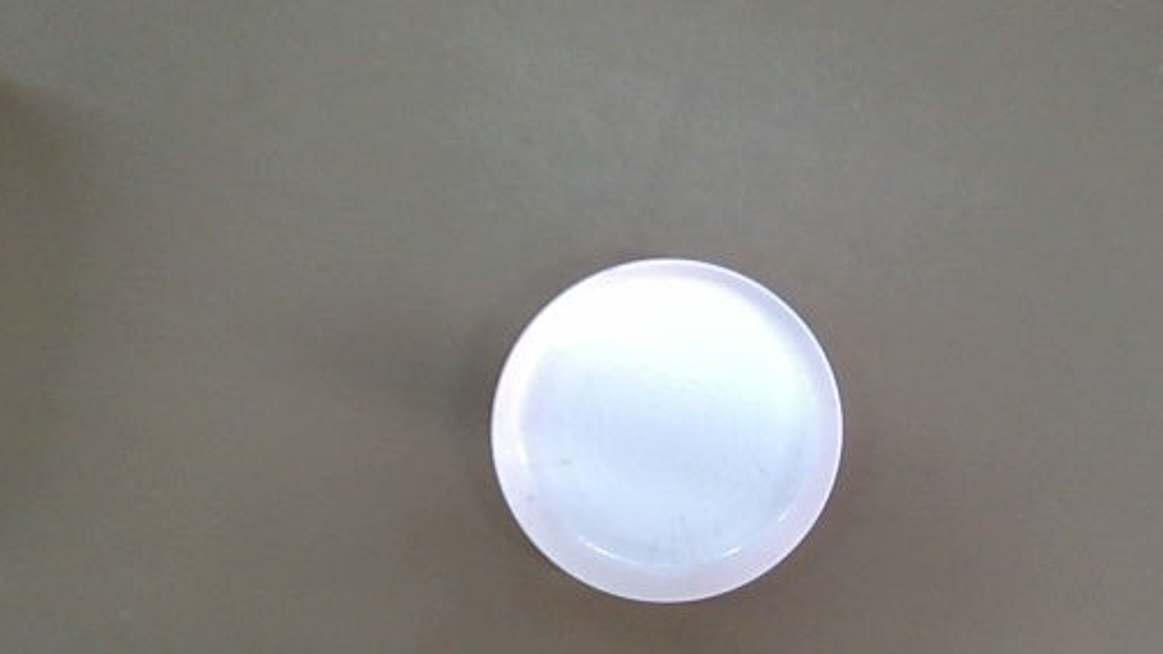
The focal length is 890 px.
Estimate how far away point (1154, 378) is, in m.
0.490
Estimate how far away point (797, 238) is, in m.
0.469
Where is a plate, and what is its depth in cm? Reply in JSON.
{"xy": [664, 434], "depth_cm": 48.6}
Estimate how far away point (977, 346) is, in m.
0.483
